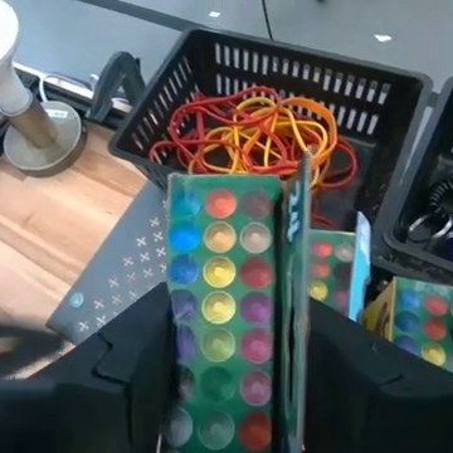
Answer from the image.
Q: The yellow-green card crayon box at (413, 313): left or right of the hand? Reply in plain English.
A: To bring the tool in line with the yellow-green card crayon box at (413, 313), nudge it right.
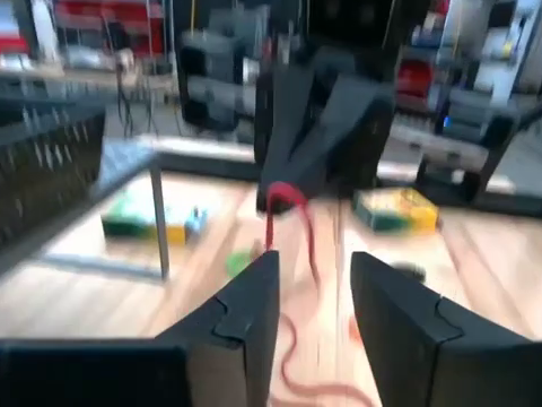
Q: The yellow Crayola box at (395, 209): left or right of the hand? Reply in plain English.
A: To bring the tool in line with the yellow Crayola box at (395, 209), nudge it right.
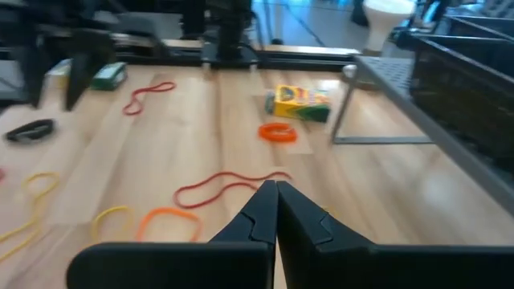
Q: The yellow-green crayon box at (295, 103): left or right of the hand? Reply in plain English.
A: To bring the tool in line with the yellow-green crayon box at (295, 103), nudge it right.
